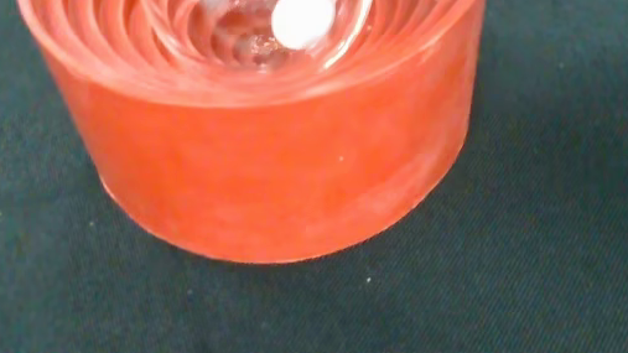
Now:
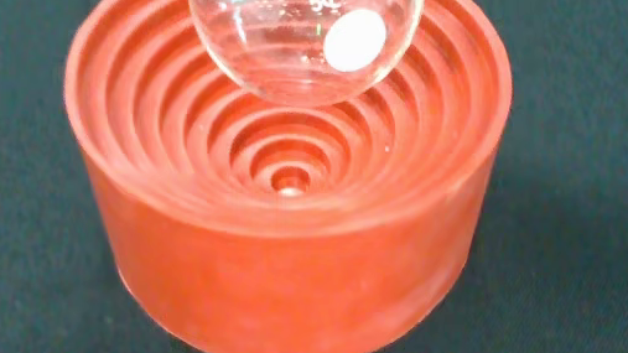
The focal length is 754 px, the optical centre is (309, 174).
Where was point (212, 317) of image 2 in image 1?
[188, 208]
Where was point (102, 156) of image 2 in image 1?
[54, 42]
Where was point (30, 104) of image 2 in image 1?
[6, 20]
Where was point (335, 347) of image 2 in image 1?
[321, 234]
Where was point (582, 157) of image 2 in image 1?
[589, 29]
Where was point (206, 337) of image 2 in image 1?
[188, 232]
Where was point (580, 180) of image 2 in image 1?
[586, 52]
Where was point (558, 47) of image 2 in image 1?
out of view
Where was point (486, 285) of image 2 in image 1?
[484, 166]
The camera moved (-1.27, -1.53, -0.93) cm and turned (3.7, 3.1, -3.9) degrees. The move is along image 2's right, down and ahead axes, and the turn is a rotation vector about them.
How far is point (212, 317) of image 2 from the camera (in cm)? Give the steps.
Match in image 1: (188, 208)
Lens distortion: small
Without the rotation = (188, 208) rotated by (-3.7, -3.1, 3.9) degrees = (141, 248)
Parallax in x = 141 − 212 = -71 px
Pixels from centre = 141 − 309 = -168 px
Depth = (focal length × move right − pixels from centre × move ahead) ÷ parallax = (754 × (-1.27) − (-168) × (-0.93)) ÷ (-71) = (-957.58 − 156.24) ÷ (-71) = -1113.82 ÷ (-71) = 15.7 cm
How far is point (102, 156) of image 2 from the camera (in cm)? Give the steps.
Match in image 1: (54, 42)
Lens distortion: small
Without the rotation = (54, 42) rotated by (-3.7, -3.1, 3.9) degrees = (19, 71)
Parallax in y = 71 − 156 = -85 px
Pixels from centre = 71 − 174 = -103 px
Depth = (focal length × move down − pixels from centre × move ahead) ÷ parallax = (754 × (-1.53) − (-103) × (-0.93)) ÷ (-85) = (-1153.62 − 95.79) ÷ (-85) = -1249.41 ÷ (-85) = 14.7 cm
